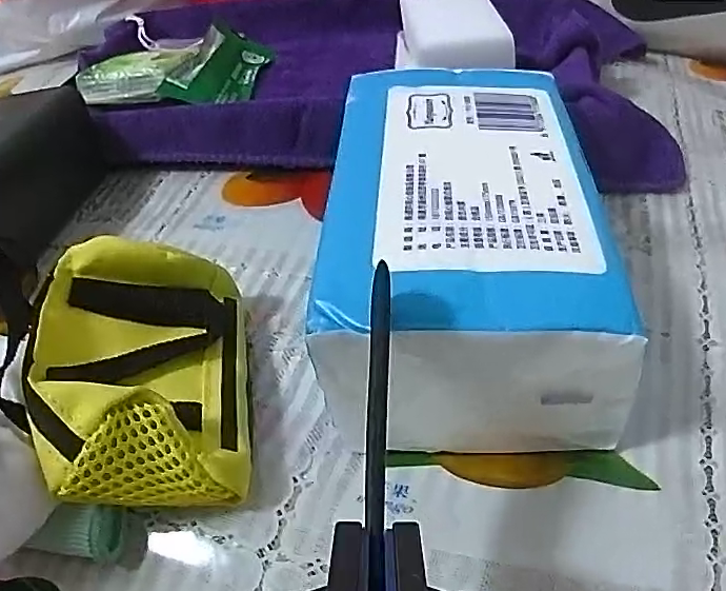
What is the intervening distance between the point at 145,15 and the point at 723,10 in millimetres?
447

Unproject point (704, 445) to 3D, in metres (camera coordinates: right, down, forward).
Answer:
(0.112, 0.046, 0.187)

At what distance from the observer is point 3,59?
1.812 feet

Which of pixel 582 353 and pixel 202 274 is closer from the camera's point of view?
pixel 582 353

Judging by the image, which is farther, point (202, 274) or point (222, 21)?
point (222, 21)

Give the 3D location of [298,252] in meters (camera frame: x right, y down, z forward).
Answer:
(-0.028, -0.019, 0.280)

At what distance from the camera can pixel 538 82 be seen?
0.254 metres

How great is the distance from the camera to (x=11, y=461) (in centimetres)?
16.8

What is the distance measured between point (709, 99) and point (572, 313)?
1.014 feet

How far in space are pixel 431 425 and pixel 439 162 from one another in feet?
0.281

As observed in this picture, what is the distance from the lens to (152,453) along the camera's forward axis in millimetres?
168

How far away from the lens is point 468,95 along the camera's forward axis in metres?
0.246

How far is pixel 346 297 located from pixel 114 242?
0.101 metres

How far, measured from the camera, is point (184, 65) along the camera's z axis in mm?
378

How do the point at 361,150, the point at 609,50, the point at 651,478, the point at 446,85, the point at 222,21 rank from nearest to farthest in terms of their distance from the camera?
the point at 651,478, the point at 361,150, the point at 446,85, the point at 609,50, the point at 222,21

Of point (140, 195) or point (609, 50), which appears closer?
point (140, 195)

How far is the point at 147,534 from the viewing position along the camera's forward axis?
0.183 metres

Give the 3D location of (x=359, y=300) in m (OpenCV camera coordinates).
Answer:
(-0.001, 0.001, 0.168)

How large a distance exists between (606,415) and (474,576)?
0.061 m

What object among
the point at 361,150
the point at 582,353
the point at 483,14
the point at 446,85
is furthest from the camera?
the point at 483,14

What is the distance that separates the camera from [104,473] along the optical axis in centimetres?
16.3

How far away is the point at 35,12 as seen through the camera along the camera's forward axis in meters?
0.495

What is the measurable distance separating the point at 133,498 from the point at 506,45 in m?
0.268
